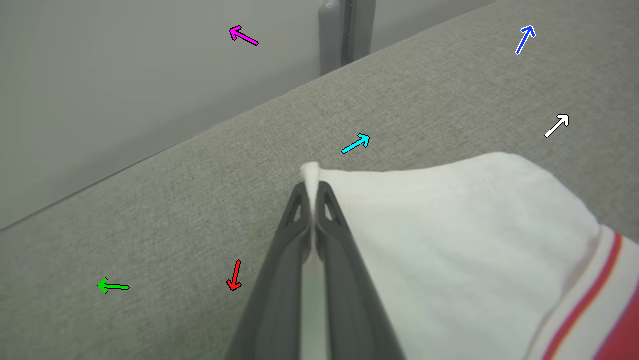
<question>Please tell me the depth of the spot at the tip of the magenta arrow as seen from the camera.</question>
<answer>Seen from the camera, the spot at the tip of the magenta arrow lies at a depth of 33 cm.</answer>
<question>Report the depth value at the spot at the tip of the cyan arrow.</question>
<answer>The image puts the spot at the tip of the cyan arrow at a depth of 13 cm.</answer>
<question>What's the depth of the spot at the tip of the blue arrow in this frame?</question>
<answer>Judging by eye, the spot at the tip of the blue arrow is 17 cm from the camera.</answer>
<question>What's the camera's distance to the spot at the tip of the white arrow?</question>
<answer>The depth of the spot at the tip of the white arrow is 13 cm.</answer>
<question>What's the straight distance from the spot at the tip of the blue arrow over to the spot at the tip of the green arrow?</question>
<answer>The straight-line distance between the spot at the tip of the blue arrow and the spot at the tip of the green arrow is 31 cm.</answer>
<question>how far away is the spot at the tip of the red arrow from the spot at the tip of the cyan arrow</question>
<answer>In the real scene, the spot at the tip of the cyan arrow and the spot at the tip of the red arrow are separated by 10 cm, point to point.</answer>
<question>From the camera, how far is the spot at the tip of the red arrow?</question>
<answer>The estimated depth of the spot at the tip of the red arrow from the camera is 10 cm.</answer>
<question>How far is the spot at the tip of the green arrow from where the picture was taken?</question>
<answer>From the lens, the spot at the tip of the green arrow is about 11 cm away.</answer>
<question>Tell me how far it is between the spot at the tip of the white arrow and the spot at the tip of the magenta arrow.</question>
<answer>From the spot at the tip of the white arrow to the spot at the tip of the magenta arrow it is 37 cm.</answer>
